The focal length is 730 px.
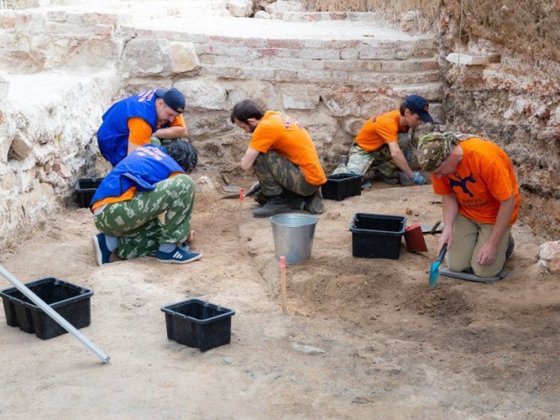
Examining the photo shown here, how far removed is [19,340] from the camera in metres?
3.93

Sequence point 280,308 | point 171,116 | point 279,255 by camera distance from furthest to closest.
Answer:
1. point 171,116
2. point 279,255
3. point 280,308

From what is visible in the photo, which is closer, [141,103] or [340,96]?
[141,103]

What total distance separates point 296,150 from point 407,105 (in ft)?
4.46

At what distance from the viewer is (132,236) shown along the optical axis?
5.39m

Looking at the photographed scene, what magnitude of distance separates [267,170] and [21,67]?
3175mm

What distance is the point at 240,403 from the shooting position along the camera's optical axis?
320cm

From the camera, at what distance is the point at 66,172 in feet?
21.0

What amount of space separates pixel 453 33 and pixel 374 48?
860 millimetres

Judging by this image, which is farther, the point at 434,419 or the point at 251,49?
the point at 251,49

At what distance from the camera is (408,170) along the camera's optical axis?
7.39m

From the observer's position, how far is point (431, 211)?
6.58m

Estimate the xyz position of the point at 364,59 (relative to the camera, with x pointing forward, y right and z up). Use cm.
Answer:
(791, 92, 164)

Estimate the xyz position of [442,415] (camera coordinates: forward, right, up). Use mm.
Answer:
(3077, 683, -866)

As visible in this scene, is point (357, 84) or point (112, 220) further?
point (357, 84)

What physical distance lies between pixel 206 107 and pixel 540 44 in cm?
364

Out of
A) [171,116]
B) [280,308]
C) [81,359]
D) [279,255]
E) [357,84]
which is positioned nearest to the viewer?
[81,359]

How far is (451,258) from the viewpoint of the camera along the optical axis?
508 centimetres

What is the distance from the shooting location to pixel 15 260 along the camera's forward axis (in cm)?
512

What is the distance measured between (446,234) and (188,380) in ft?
7.36

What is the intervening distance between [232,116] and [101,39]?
228cm

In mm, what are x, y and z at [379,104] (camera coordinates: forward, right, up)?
(7838, 1065, 1133)

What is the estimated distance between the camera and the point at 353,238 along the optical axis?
535cm
